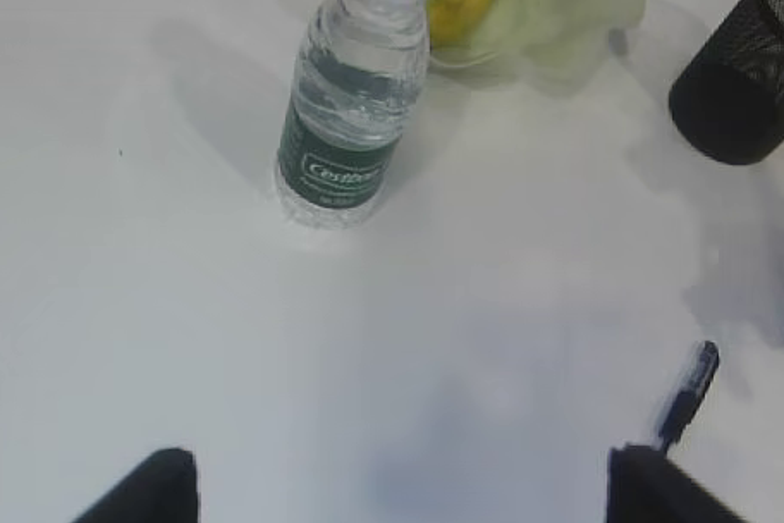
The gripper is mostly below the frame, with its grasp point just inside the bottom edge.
<question>am I lined up on the bottle to within 5 cm</question>
<answer>yes</answer>
<question>wrist cam says up or down from the tool axis for the pen holder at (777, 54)? Tell me briefly.</question>
<answer>Nudge it up.</answer>
<question>Give the along-axis distance from the fingertip plane to the bottle. Tell me briefly.</question>
<answer>26.9 cm.</answer>
<question>Tell me whether the jaws would still fall short of the pen holder once pushed 30 cm along their axis.</question>
<answer>yes</answer>
<question>Should the end effector go left or right so it's aligned with the pen holder? Tell me briefly.</question>
<answer>Right, I think.</answer>
